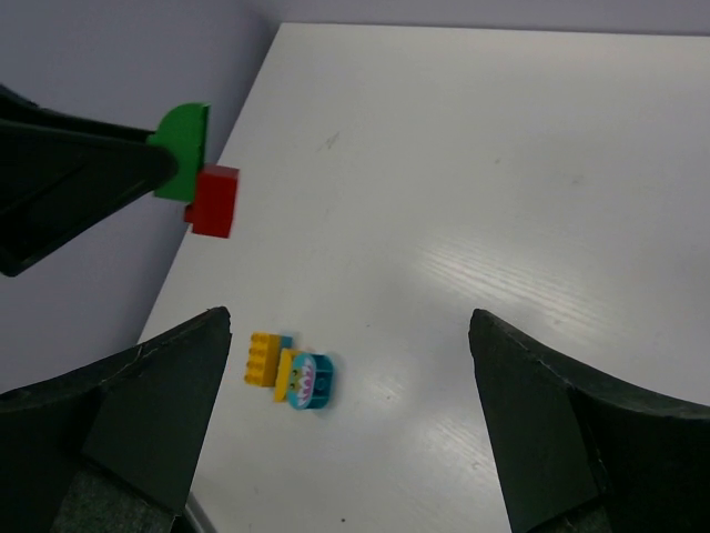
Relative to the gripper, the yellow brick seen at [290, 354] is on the left.
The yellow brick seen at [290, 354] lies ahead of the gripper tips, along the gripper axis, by 16.3 centimetres.
